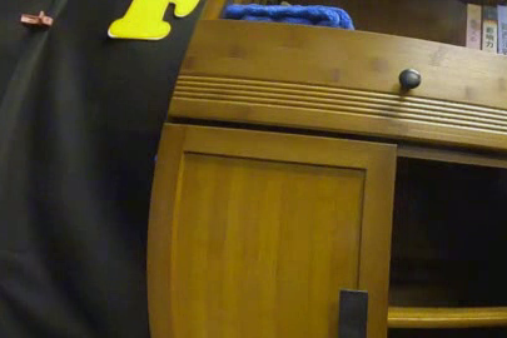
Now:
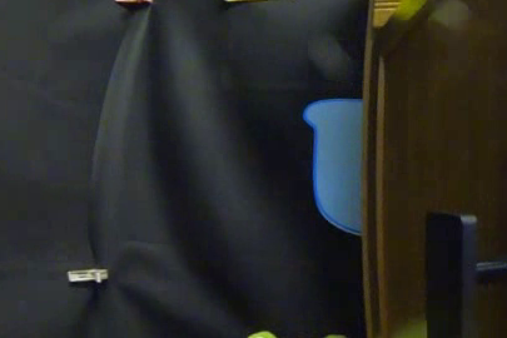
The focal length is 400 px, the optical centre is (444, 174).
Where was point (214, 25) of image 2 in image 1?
[95, 59]
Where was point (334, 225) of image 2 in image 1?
hidden
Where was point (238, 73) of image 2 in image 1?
[106, 108]
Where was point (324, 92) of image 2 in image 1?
hidden
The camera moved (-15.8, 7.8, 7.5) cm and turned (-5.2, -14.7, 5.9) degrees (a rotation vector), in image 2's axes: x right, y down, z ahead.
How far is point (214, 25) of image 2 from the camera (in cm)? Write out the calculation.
Match in image 1: (95, 59)
Lens distortion: too large to triangulate
Depth by eye ≈ 75.7 cm
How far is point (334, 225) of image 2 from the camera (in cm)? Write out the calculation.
Match in image 1: hidden, so can't triangulate
Depth by eye ≈ 77.8 cm
